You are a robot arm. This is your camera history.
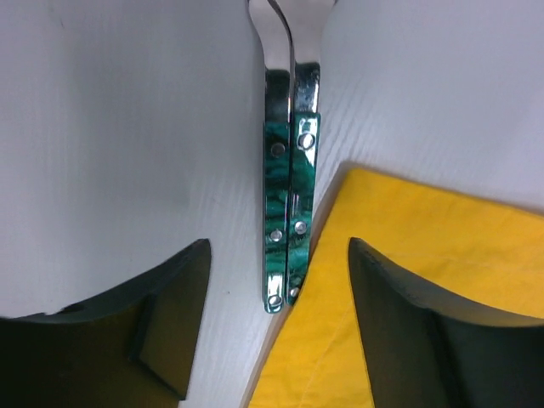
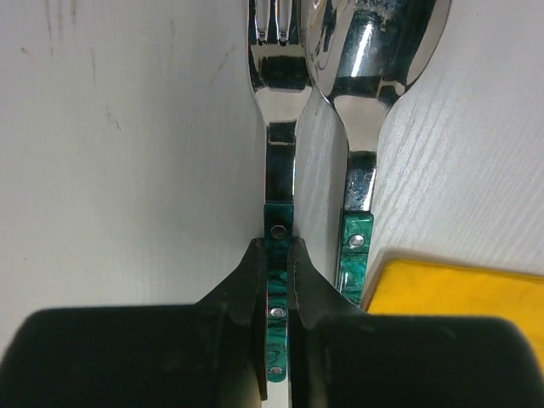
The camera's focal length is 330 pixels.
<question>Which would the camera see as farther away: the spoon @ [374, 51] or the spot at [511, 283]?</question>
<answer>the spot at [511, 283]</answer>
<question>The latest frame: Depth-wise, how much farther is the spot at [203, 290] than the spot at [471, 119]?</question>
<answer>~0.041 m</answer>
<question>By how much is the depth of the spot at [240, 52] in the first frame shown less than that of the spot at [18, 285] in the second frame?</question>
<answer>0.027 m</answer>
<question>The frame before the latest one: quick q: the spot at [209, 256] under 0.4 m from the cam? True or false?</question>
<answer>true</answer>
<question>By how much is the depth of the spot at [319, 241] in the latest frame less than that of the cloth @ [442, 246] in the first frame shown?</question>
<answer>0.057 m</answer>
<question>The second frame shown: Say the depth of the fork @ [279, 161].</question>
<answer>~0.124 m</answer>
